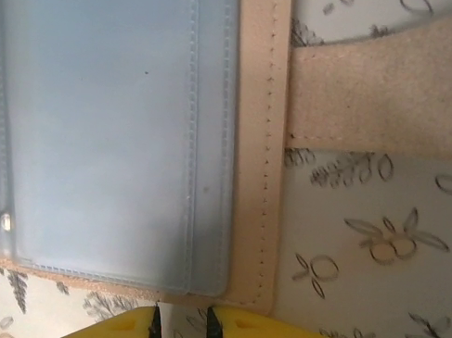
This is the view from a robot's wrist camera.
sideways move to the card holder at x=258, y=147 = 1.7 centimetres right.
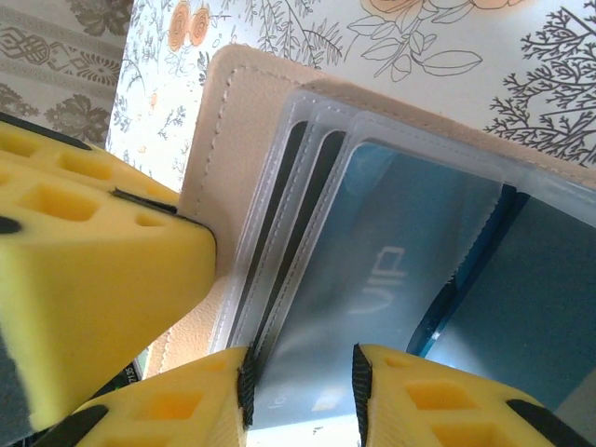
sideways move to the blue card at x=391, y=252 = 2.1 centimetres right.
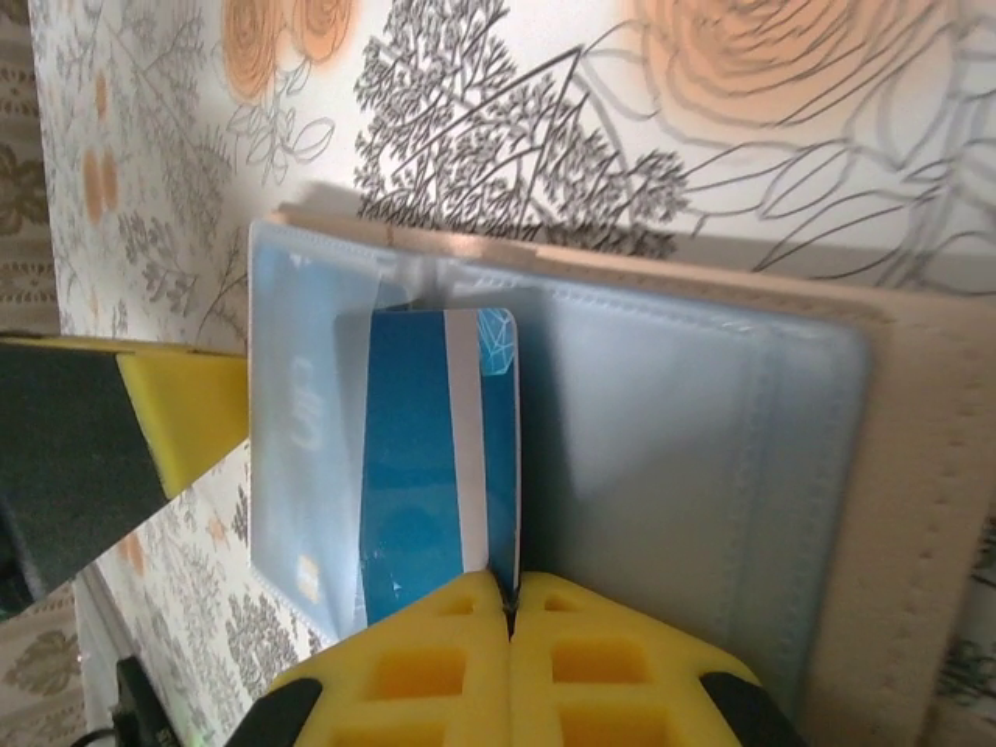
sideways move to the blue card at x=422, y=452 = 1.4 centimetres left.
